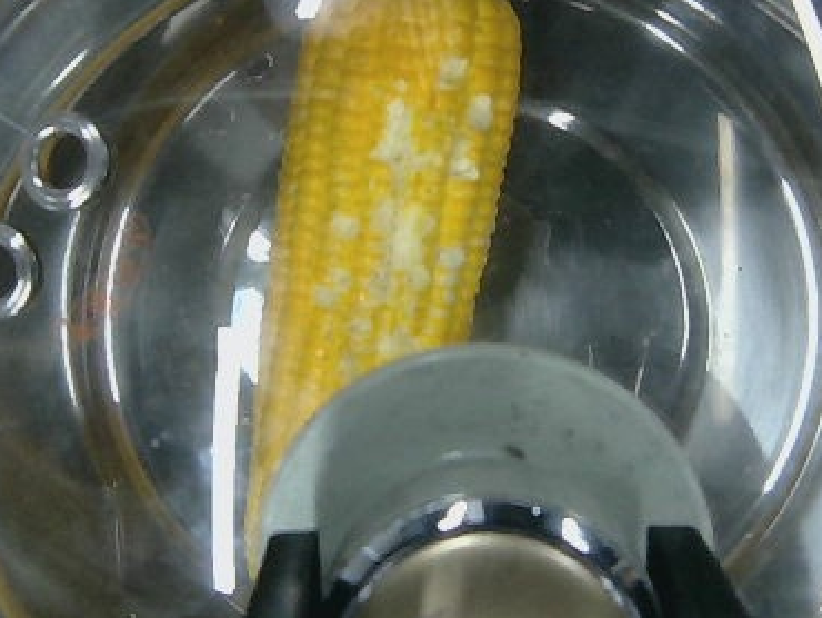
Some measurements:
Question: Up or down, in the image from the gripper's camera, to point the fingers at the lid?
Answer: Up.

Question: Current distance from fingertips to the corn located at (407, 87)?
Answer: 10.2 centimetres.

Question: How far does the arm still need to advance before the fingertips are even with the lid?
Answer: 9.6 centimetres.

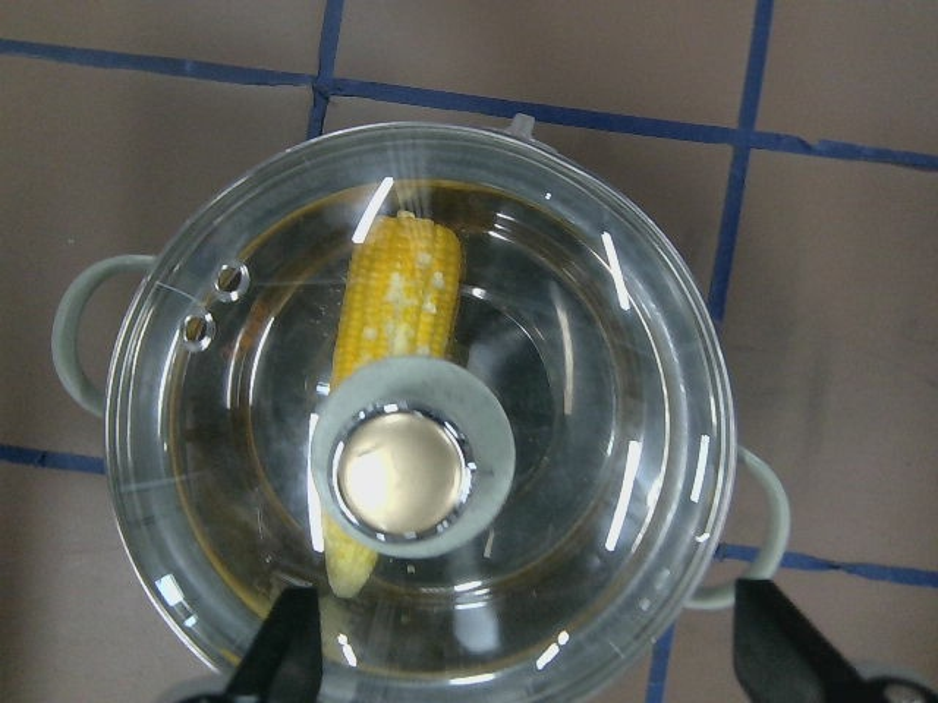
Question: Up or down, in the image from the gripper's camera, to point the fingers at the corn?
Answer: Up.

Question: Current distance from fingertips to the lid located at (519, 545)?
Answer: 17.4 centimetres.

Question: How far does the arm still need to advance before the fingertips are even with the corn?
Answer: 14.6 centimetres.

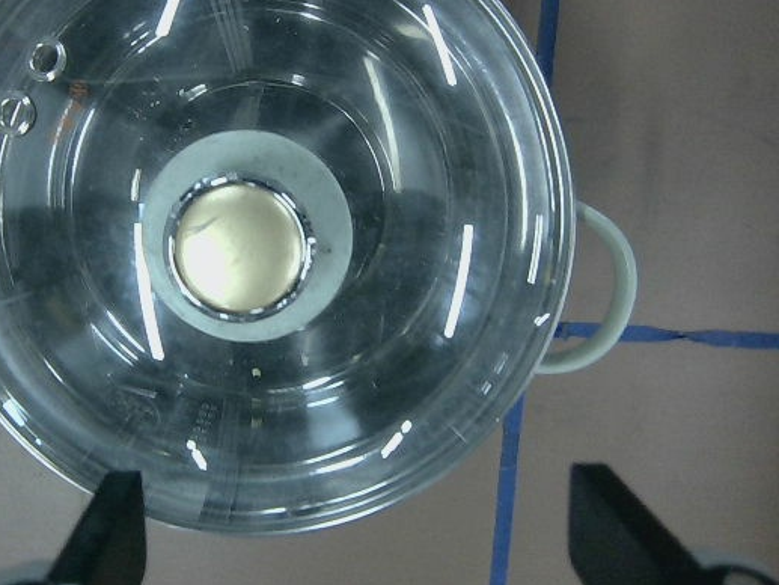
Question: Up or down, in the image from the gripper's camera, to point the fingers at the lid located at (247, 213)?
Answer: Up.

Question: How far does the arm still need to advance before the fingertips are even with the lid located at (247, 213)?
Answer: 4.6 centimetres.

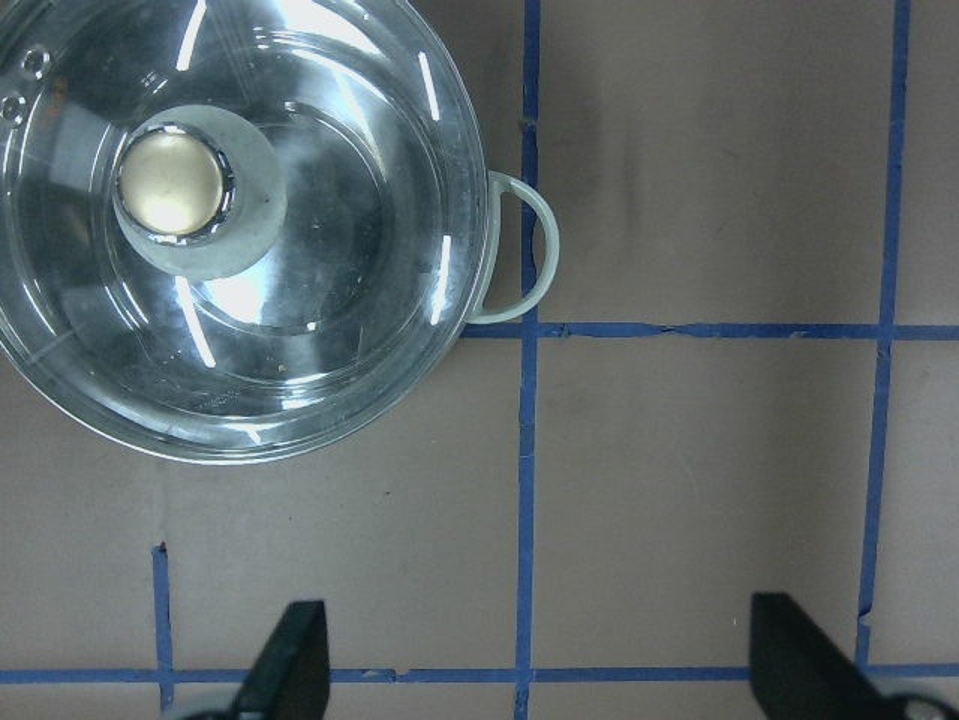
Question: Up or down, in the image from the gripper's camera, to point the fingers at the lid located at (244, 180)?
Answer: Up.

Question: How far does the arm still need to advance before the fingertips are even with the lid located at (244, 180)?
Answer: 11.8 centimetres.

